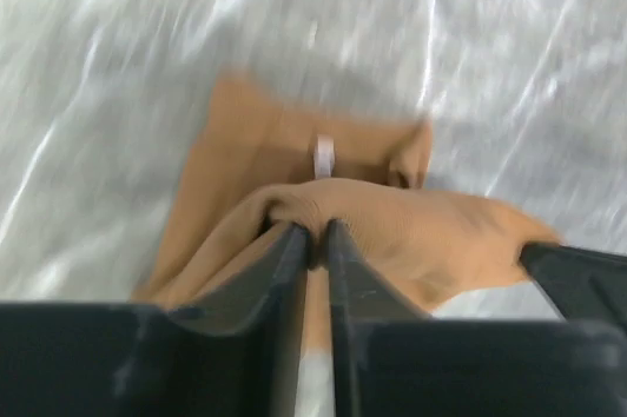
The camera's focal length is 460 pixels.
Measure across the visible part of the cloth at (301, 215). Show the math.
Real span ≈ 19.7 cm
Opposite edges: (180, 184), (526, 274)
Span in pixels = √((526 - 180)² + (274 - 184)²) = 358 px
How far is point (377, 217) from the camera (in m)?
0.172
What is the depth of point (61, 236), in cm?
22.6
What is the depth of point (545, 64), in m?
0.376
